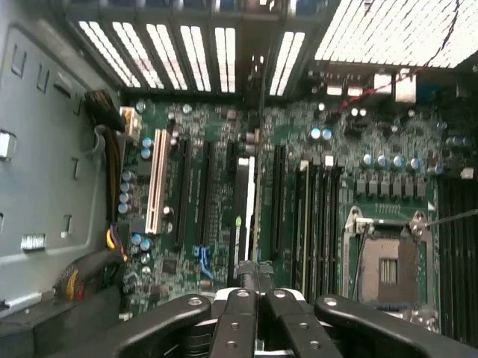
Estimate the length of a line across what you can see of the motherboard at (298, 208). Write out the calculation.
Actual size ≈ 27.1 cm
Edge pixels: (119, 208), (436, 208)
Apparent size = 436 - 119 = 317 px
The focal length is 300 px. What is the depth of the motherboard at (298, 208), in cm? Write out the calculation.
Depth = focal length * actual size / apparent size = 300 * 27.1 / 317 = 25.6 cm
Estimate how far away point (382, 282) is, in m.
0.241
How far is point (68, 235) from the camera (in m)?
0.194
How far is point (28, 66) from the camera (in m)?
0.149
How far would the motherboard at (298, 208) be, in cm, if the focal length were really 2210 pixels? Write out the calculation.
Depth = focal length * actual size / apparent size = 2210 * 27.1 / 317 = 188.9 cm
